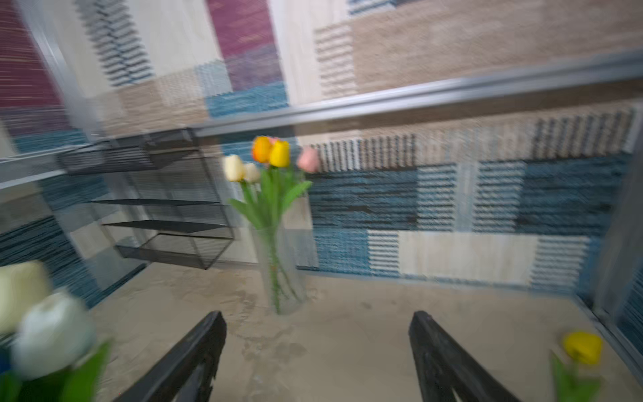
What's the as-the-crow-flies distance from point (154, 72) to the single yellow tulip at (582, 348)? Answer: About 927 mm
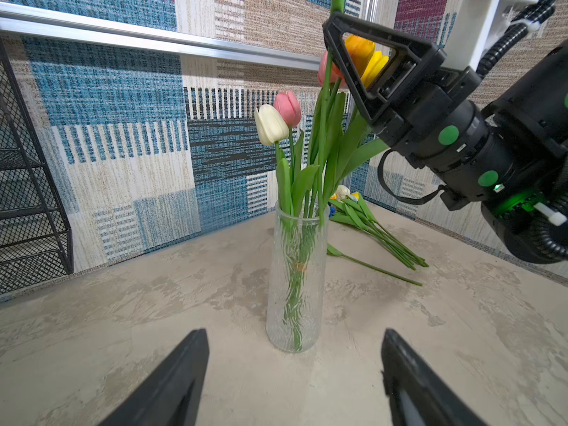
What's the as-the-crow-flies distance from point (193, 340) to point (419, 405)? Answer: About 75 mm
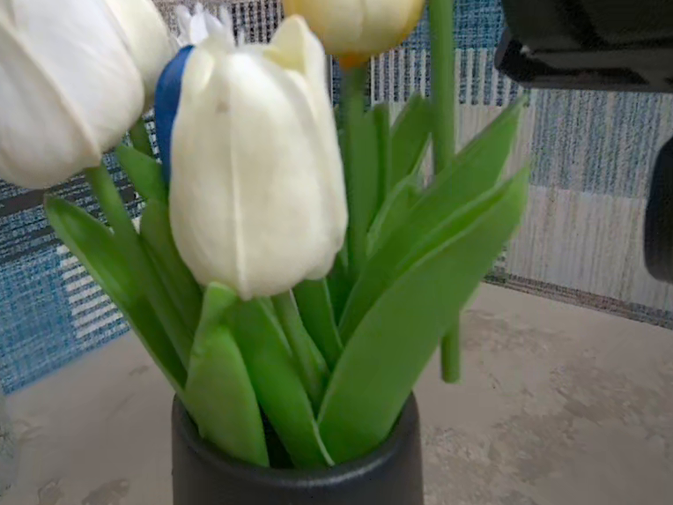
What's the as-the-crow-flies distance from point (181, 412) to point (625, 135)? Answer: About 635 mm
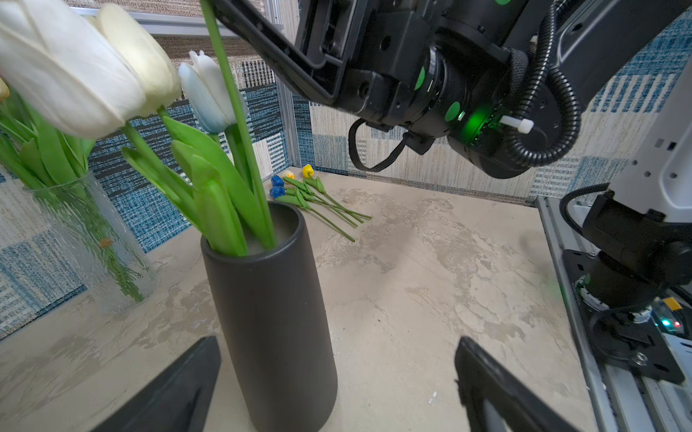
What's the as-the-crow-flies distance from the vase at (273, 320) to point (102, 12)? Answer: About 178 mm
